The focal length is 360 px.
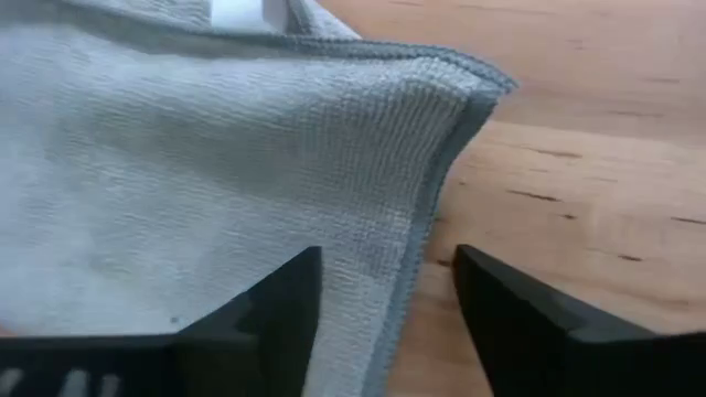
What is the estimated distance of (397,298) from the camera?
11.3 cm

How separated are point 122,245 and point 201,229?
0.110 ft

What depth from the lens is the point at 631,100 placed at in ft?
0.339

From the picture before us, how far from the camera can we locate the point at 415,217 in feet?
0.363

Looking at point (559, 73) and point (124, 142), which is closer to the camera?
point (559, 73)

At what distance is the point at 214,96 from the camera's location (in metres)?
0.117

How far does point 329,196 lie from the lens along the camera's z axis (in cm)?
11.6

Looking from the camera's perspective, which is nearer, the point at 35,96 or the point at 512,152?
the point at 512,152

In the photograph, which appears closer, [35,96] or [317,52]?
[317,52]

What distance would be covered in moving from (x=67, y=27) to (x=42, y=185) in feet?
0.208

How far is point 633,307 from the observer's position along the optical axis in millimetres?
104

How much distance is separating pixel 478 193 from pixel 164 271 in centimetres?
11.2

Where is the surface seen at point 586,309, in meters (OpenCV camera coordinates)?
(0.043, 0.021, 0.067)

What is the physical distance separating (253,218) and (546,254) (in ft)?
0.312

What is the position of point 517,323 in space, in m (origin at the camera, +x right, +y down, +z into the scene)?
(0.032, 0.025, 0.072)

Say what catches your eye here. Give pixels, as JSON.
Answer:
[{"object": "white tag", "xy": [237, 13]}]

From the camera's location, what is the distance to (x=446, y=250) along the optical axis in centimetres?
11.6

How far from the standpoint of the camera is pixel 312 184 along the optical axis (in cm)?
11.7
